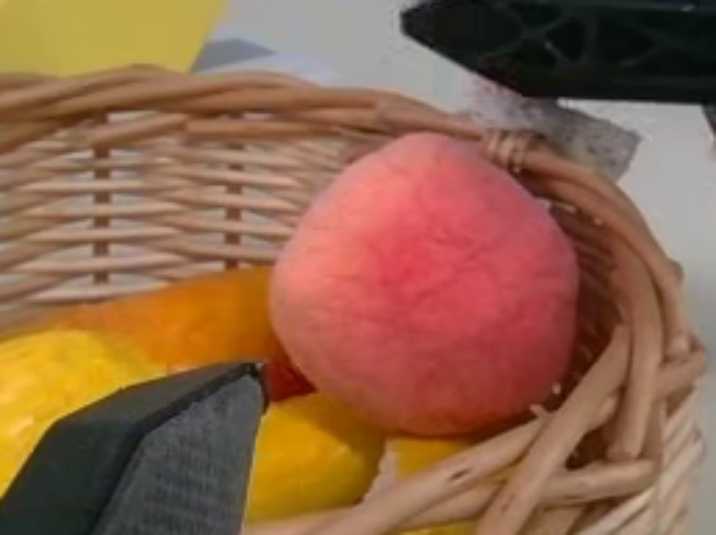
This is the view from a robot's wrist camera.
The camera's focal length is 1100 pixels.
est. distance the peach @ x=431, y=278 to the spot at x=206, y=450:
120 mm
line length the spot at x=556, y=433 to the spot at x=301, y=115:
151 mm
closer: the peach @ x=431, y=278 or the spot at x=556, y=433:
the spot at x=556, y=433
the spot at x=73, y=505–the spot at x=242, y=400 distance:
30 mm
